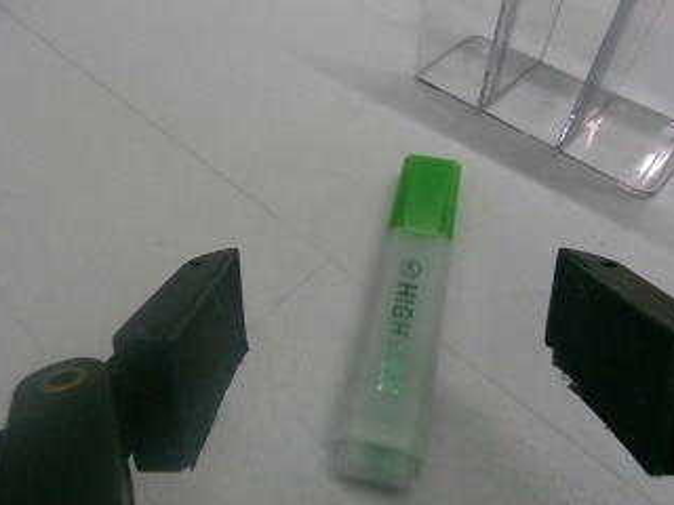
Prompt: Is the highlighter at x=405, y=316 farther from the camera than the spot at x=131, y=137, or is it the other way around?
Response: The spot at x=131, y=137 is deeper.

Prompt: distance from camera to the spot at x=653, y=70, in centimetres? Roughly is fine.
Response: It's roughly 16 cm from the lens.

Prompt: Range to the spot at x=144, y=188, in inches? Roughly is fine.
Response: Roughly 8 in from the viewpoint.

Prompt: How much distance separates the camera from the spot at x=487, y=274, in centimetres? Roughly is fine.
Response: 17 cm, roughly.

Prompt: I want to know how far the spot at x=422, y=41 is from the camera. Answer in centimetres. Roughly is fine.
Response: It's 22 cm away.

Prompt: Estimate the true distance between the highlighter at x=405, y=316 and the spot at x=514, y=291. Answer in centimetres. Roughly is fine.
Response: Best guess: 5 cm.

